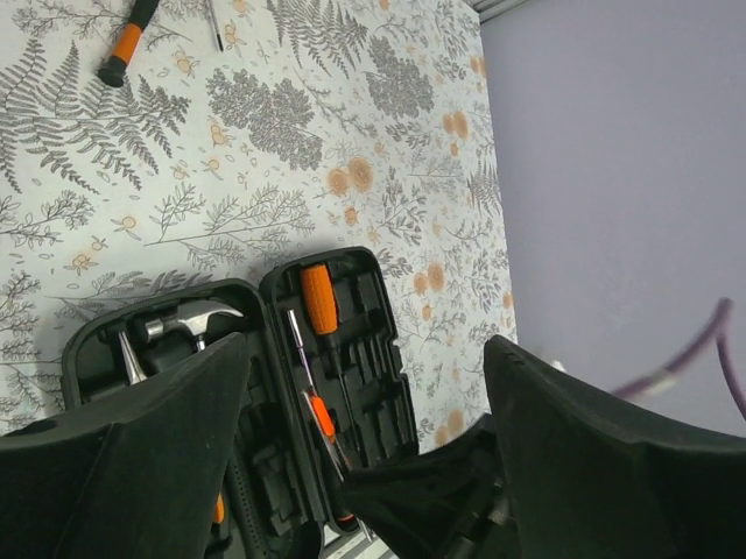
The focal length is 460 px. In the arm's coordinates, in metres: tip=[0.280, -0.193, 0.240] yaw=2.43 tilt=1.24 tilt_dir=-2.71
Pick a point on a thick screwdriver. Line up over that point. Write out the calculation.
Thick screwdriver: at (315, 278)
Spot straight below the gripper: (107, 350)
Offset right in the picture ≈ 0.162 m
Offset up in the picture ≈ 0.067 m
Picture right, in the arm's axes = (cos(yaw), sin(yaw)) = (cos(2.43), sin(2.43)) = (-0.757, 0.653)
Picture up, in the arm's axes = (-sin(yaw), cos(yaw)) = (-0.653, -0.757)
Move = offset right × picture right + offset up × picture up = 0.162 × (-0.757, 0.653) + 0.067 × (-0.653, -0.757) = (-0.166, 0.055) m
Target = tip + move = (0.280, -0.193) + (-0.166, 0.055) = (0.114, -0.138) m
Distance to move = √((-0.166)² + 0.055²) = 0.175 m
Lined up before the move (within 0.02 m)? 0.175 ≥ 0.02, so no
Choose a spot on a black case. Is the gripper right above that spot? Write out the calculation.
Black case: at (281, 486)
Spot straight below the gripper: (107, 350)
Offset right in the picture ≈ 0.137 m
Offset up in the picture ≈ -0.107 m
Picture right, in the arm's axes = (cos(yaw), sin(yaw)) = (cos(2.43), sin(2.43)) = (-0.757, 0.653)
Picture up, in the arm's axes = (-sin(yaw), cos(yaw)) = (-0.653, -0.757)
Move = offset right × picture right + offset up × picture up = 0.137 × (-0.757, 0.653) + (-0.107) × (-0.653, -0.757) = (-0.034, 0.170) m
Target = tip + move = (0.280, -0.193) + (-0.034, 0.170) = (0.246, -0.023) m
Distance to move = √((-0.034)² + 0.170²) = 0.173 m
Lined up (within 0.02 m)? 0.173 ≥ 0.02, so no
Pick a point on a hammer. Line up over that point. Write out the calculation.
Hammer: at (192, 315)
Spot straight below the gripper: (107, 350)
Offset right in the picture ≈ 0.050 m
Offset up in the picture ≈ 0.026 m
Picture right, in the arm's axes = (cos(yaw), sin(yaw)) = (cos(2.43), sin(2.43)) = (-0.757, 0.653)
Picture up, in the arm's axes = (-sin(yaw), cos(yaw)) = (-0.653, -0.757)
Move = offset right × picture right + offset up × picture up = 0.050 × (-0.757, 0.653) + 0.026 × (-0.653, -0.757) = (-0.055, 0.013) m
Target = tip + move = (0.280, -0.193) + (-0.055, 0.013) = (0.225, -0.180) m
Distance to move = √((-0.055)² + 0.013²) = 0.057 m
Lined up before the move (within 0.02 m)? 0.057 ≥ 0.02, so no
